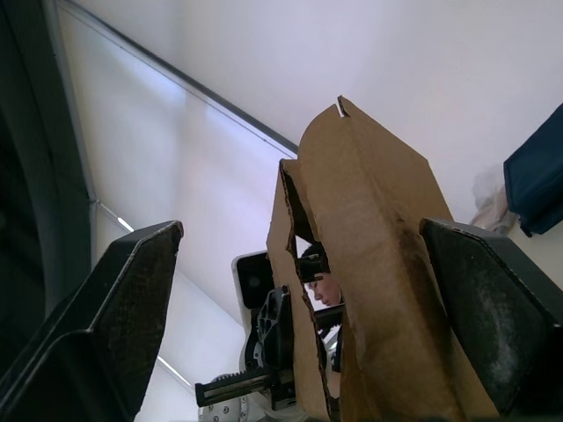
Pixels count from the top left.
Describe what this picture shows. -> A piece of torn brown cardboard stands between two black gripper fingers, with machinery and part of a person visible behind it against a white background.
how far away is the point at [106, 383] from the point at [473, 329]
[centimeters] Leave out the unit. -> 7.7
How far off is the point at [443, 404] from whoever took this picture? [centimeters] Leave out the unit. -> 7.5
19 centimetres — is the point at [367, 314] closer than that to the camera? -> Yes
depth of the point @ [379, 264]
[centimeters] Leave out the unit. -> 9.0
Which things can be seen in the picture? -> Brown cardboard, black gripper fingers, black and white machinery, part of a person, a dark blue object, white panels
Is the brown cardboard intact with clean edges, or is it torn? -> The cardboard is torn, with ragged edges around an opening.
